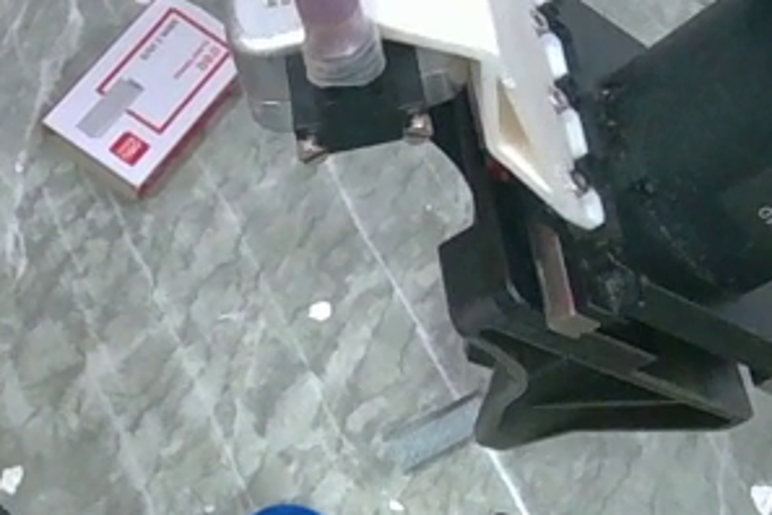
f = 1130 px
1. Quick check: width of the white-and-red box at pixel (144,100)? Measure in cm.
4.1 cm
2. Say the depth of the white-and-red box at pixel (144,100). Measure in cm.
37.3 cm
